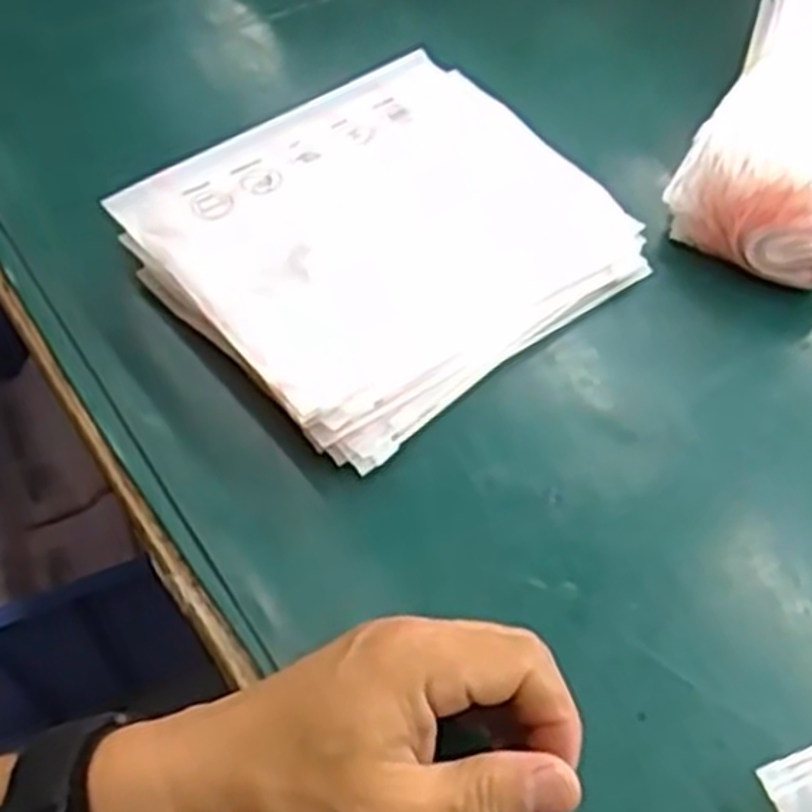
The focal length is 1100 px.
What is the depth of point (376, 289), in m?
0.507
